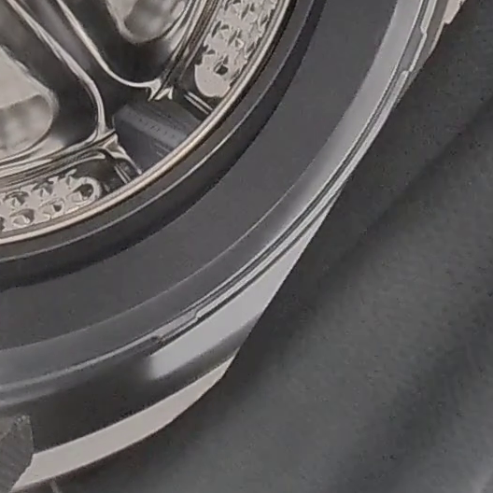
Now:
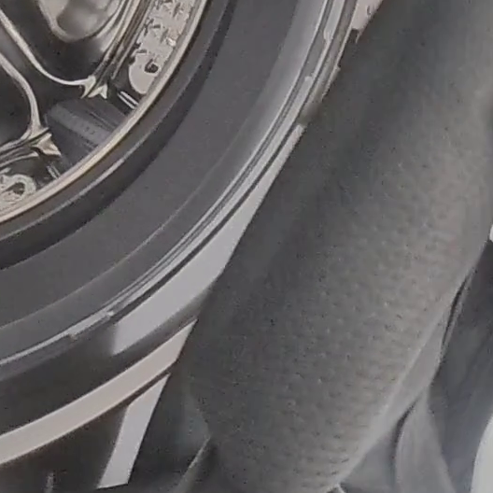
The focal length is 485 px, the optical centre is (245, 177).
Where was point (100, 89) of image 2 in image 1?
[166, 91]
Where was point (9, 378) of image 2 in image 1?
[86, 383]
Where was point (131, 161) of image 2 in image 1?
[212, 162]
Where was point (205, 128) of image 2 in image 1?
[293, 128]
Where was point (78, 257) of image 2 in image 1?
[160, 259]
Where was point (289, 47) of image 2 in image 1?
[384, 43]
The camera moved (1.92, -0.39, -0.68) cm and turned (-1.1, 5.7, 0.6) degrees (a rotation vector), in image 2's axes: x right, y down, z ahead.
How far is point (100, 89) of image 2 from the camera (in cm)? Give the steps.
Match in image 1: (166, 91)
Lens distortion: too large to triangulate
Estimated depth ≈ 48.5 cm
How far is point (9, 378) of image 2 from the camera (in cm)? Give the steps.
Match in image 1: (86, 383)
Lens distortion: too large to triangulate
Estimated depth ≈ 19.5 cm
